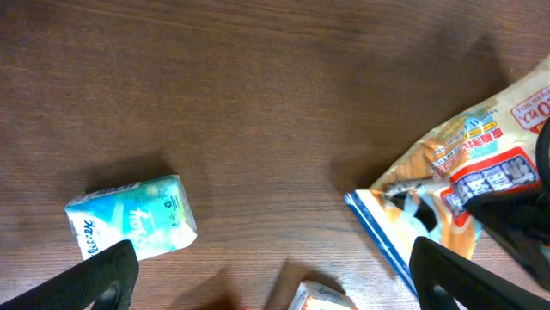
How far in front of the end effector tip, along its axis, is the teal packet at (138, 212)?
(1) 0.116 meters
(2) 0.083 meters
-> (2)
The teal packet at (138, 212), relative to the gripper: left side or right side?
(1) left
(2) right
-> (1)
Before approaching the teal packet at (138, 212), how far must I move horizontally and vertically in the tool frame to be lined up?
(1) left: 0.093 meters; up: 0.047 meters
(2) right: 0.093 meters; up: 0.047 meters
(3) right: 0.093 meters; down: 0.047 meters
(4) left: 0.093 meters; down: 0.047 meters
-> (4)
